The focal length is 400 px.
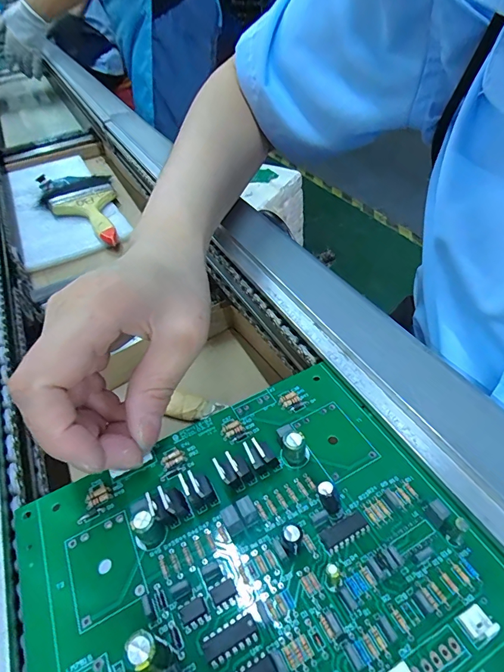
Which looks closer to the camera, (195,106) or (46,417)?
(46,417)

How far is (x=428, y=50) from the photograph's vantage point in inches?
8.41

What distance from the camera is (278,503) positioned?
168mm

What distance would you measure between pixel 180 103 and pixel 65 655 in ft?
4.819

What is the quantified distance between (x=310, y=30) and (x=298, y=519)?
277 mm

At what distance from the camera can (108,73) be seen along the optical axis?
6.878 feet

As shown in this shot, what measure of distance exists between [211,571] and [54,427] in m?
0.080

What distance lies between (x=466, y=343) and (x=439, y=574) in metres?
0.118

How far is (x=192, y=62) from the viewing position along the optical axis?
1269 millimetres

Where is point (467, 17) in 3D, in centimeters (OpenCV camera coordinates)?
(9.8, -14.5, 18.2)

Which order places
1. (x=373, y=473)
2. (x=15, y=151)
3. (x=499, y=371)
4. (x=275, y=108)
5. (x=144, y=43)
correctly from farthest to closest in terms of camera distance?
(x=144, y=43), (x=15, y=151), (x=275, y=108), (x=499, y=371), (x=373, y=473)

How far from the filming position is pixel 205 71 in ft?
4.354

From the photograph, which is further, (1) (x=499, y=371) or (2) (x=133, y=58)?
(2) (x=133, y=58)

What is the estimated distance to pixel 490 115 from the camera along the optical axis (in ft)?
0.613

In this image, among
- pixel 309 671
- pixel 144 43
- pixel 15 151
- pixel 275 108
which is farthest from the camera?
pixel 144 43

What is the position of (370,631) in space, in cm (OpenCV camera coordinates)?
(4.0, 9.9, 13.5)

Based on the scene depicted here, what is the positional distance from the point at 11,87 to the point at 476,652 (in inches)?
70.64

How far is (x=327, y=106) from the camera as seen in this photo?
10.23 inches

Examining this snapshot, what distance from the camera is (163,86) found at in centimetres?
123.7

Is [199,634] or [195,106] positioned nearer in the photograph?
[199,634]

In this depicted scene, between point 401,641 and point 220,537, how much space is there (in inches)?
2.80

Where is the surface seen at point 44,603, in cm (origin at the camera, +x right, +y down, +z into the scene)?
(-7.8, 10.0, 15.1)

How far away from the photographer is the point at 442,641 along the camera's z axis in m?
0.132
